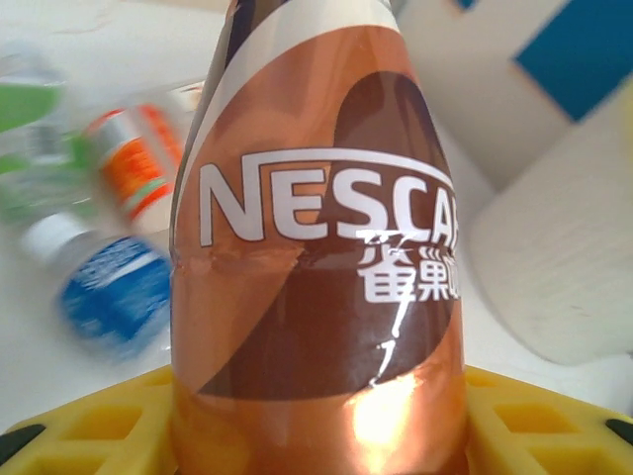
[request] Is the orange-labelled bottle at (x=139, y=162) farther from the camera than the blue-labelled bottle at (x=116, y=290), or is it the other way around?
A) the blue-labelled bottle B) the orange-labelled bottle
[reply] B
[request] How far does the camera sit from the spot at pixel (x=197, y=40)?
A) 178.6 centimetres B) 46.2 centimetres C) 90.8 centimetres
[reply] B
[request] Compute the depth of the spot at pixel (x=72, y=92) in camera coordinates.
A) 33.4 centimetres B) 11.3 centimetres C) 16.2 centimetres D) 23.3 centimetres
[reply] A
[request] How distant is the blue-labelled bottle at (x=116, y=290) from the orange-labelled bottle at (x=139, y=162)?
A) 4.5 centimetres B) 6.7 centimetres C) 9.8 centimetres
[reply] C
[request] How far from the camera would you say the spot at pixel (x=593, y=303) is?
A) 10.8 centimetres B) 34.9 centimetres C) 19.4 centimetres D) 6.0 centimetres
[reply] B
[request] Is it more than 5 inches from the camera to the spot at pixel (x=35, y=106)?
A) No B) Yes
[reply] B
